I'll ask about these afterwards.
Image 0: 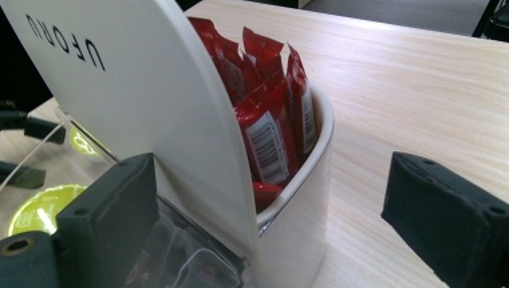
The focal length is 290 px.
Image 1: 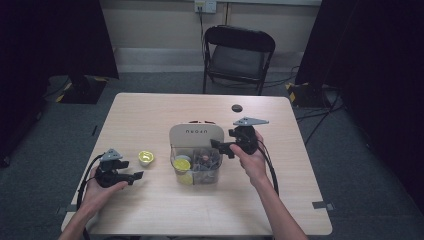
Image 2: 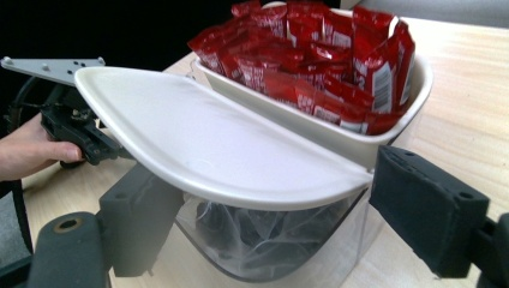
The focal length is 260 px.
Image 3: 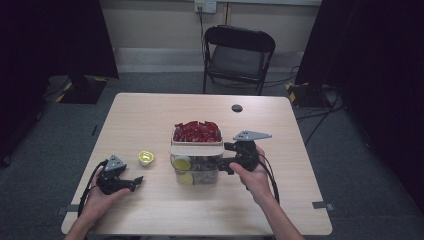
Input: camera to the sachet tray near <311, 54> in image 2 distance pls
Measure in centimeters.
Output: 15.3
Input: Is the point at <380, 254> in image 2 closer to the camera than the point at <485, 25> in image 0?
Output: Yes.
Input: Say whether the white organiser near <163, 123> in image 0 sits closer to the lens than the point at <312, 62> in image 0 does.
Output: Yes.
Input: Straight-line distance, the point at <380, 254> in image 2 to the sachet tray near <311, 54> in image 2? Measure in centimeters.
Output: 16.3
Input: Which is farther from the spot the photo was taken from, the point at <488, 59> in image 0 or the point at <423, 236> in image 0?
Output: point at <488, 59> in image 0
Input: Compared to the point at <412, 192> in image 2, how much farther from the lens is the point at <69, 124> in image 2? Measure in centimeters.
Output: 22.5
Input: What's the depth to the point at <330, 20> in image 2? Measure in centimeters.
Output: 16.1
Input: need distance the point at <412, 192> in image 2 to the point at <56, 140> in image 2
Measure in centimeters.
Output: 36.3
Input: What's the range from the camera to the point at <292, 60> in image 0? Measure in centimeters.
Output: 11.3
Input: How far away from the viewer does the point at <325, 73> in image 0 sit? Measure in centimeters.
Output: 35.5
